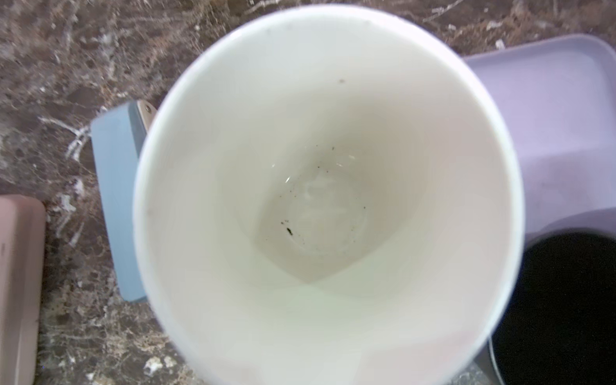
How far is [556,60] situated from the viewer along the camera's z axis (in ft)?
0.741

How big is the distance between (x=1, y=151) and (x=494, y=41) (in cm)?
47.2

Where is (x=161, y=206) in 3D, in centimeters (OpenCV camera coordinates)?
(-3.4, 0.3, 6.2)

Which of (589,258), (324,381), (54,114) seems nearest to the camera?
(324,381)

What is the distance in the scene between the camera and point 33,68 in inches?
10.58

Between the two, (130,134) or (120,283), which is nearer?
(120,283)

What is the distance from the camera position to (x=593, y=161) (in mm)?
214

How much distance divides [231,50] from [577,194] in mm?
286

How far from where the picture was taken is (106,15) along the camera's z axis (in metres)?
0.270

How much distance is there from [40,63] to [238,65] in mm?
336

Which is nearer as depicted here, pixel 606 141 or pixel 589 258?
pixel 589 258

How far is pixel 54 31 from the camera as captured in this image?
0.272 metres

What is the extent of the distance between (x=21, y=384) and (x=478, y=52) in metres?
0.477

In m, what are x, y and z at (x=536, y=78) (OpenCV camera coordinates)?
(0.198, -0.092, 0.226)

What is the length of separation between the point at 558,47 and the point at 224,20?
0.297m

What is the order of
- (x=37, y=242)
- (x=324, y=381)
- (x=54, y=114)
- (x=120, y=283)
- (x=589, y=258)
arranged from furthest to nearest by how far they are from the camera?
(x=54, y=114) → (x=37, y=242) → (x=120, y=283) → (x=589, y=258) → (x=324, y=381)

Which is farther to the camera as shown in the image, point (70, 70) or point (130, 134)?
point (70, 70)

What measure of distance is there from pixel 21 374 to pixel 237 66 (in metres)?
0.323

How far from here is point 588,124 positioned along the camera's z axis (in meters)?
0.218

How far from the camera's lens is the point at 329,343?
0.233 ft

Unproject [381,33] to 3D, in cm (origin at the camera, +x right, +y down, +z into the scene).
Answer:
(1.5, -3.1, 5.6)

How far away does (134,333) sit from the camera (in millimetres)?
230

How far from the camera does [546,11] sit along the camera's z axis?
237mm
